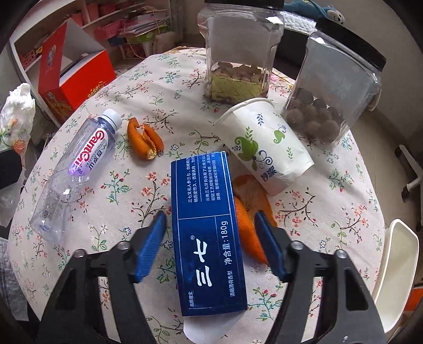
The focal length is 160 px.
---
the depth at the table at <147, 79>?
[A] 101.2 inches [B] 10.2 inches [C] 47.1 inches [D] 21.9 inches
[B]
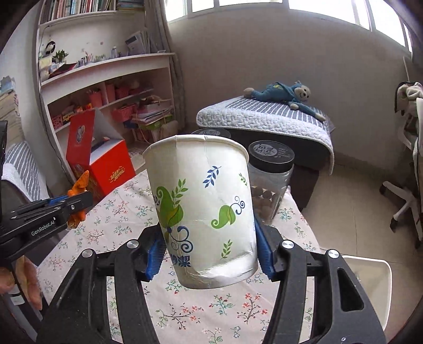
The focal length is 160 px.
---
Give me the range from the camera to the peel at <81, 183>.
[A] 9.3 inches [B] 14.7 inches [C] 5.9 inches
[C]
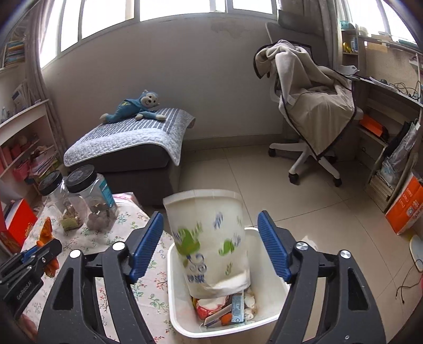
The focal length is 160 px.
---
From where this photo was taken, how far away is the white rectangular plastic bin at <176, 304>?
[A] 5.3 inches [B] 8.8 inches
[B]
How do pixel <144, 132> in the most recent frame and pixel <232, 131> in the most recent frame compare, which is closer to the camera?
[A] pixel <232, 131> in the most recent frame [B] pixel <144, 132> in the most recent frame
[B]
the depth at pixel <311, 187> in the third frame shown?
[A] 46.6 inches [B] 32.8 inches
[B]
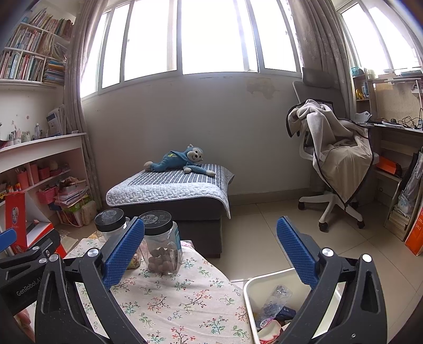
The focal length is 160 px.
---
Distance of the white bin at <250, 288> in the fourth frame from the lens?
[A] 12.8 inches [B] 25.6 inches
[A]
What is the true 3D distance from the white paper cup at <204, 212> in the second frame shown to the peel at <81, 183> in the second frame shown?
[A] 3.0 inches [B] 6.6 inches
[B]
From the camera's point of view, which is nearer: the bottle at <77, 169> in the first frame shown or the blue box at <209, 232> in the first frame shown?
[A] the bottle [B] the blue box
[B]
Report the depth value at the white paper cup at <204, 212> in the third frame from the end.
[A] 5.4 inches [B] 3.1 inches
[B]
